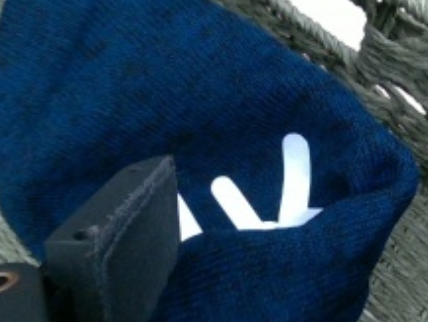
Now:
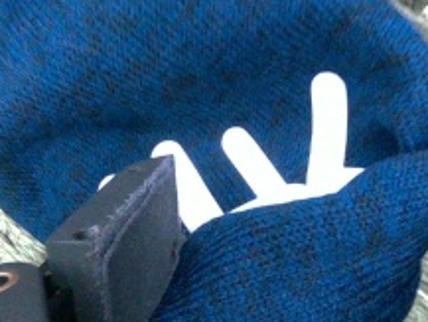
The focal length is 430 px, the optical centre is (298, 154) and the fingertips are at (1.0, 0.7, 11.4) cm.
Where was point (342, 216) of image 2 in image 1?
[314, 240]
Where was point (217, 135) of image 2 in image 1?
[208, 182]
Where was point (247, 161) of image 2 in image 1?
[231, 202]
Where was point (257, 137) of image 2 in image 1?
[239, 184]
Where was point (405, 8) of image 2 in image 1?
[359, 86]
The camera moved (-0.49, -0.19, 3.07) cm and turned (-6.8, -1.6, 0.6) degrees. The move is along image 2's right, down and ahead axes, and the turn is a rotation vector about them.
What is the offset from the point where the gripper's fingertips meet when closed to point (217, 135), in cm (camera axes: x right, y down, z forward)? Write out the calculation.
Same point in image 1: (208, 182)
Lens distortion: small
Without the rotation = (208, 182) rotated by (6.8, 1.6, -0.6) degrees = (221, 132)
Disparity in x = 221 − 217 = 4 px, too small to triangulate
Depth ≈ 13.0 cm
Right of the camera = (x − centre x) × depth ÷ focal length = (217 − 298) × 13.0 ÷ 430 = -2.4 cm
Down from the camera = (y − centre y) × depth ÷ focal length = (135 − 154) × 13.0 ÷ 430 = -0.6 cm
From the fingertips = (right, down, depth) − fingertips = (-2.4, -0.6, 13.0) − (1.0, 0.7, 11.4) = (-3.4, -1.3, 1.6) cm
Between the fingers? no
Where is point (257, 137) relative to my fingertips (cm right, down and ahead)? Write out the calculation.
Same point in image 1: (239, 184)
Lens distortion: small
Without the rotation = (239, 184) rotated by (6.8, 1.6, -0.6) degrees = (251, 133)
Disparity in x = 251 − 257 = -6 px, too small to triangulate
Depth ≈ 12.9 cm
Right of the camera = (x − centre x) × depth ÷ focal length = (257 − 298) × 12.9 ÷ 430 = -1.2 cm
Down from the camera = (y − centre y) × depth ÷ focal length = (137 − 154) × 12.9 ÷ 430 = -0.5 cm
From the fingertips = (right, down, depth) − fingertips = (-1.2, -0.5, 12.9) − (1.0, 0.7, 11.4) = (-2.2, -1.2, 1.5) cm
Between the fingers? no
